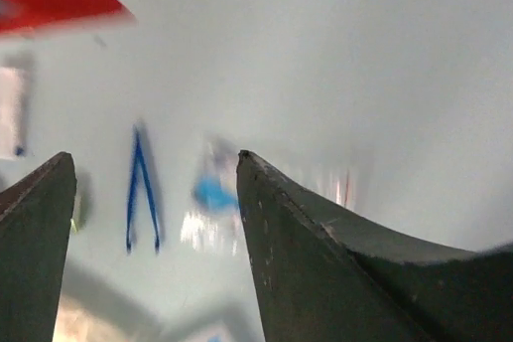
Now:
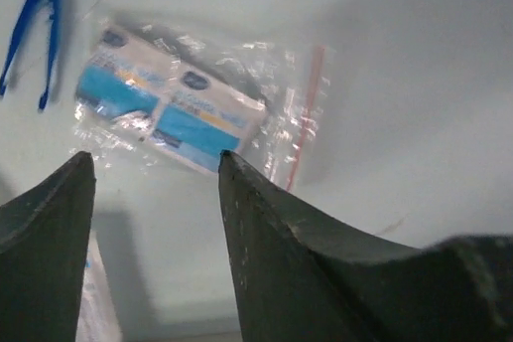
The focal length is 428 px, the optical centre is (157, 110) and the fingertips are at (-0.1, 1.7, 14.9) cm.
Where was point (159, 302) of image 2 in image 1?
out of view
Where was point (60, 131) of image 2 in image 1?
[174, 261]
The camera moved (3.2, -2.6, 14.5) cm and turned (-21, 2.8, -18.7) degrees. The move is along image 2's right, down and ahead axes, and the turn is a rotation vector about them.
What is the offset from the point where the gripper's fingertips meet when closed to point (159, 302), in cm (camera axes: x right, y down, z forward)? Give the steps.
Match in image 1: out of view, so can't triangulate
Estimated depth ≈ 27.4 cm
Right of the camera = (x - centre x) * depth / focal length = (159 - 157) * 27.4 / 428 = 0.1 cm
Down from the camera = (y - centre y) * depth / focal length = (302 - 110) * 27.4 / 428 = 12.3 cm
From the fingertips = (right, down, depth) - fingertips = (0.1, 12.3, 27.4) - (-0.1, 1.7, 14.9) = (0.2, 10.6, 12.5) cm
Between the fingers? no
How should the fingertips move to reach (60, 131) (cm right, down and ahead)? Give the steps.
Match in image 1: (174, 261)
Lens distortion: small
Without the rotation = (174, 261) rotated by (21, -2.8, 18.7) degrees = (131, 95)
Parallax in x = 131 - 60 = 71 px
Pixels from centre = 131 - 157 = -26 px
Depth = (focal length * move right - pixels from centre * move ahead) / parallax = (428 * 3.2 - (-26) * 14.5) / 71 = (1369.6 - (-377)) / 71 = 1746.6 / 71 = 24.6 cm
Right of the camera = (x - centre x) * depth / focal length = (60 - 157) * 24.6 / 428 = -5.6 cm
Down from the camera = (y - centre y) * depth / focal length = (131 - 110) * 24.6 / 428 = 1.2 cm
From the fingertips = (right, down, depth) - fingertips = (-5.6, 1.2, 24.6) - (-0.1, 1.7, 14.9) = (-5.5, -0.5, 9.7) cm
Between the fingers? no
